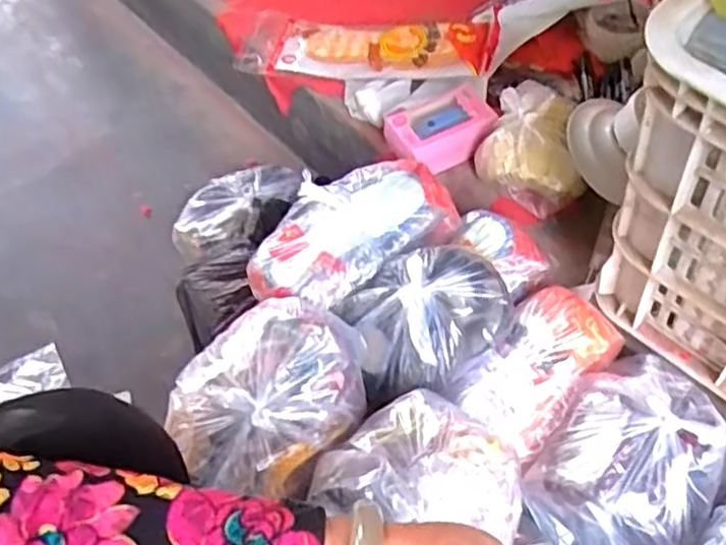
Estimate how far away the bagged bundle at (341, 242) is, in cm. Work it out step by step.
Endpoints: (248, 283), (436, 178)
True span: about 19.4 cm
Span in the image = sqrt((436 - 248)^2 + (283 - 178)^2) = 215 px
Focal length: about 700 px
Distance from the camera = focal length * true span / span in the image = 700 * 19.4 / 215 = 63.2 cm
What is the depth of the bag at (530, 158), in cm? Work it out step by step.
Endpoints: (537, 82), (537, 217)
True span: about 14.2 cm
Span in the image = 217 - 82 = 135 px
Distance from the camera = focal length * true span / span in the image = 700 * 14.2 / 135 = 73.6 cm
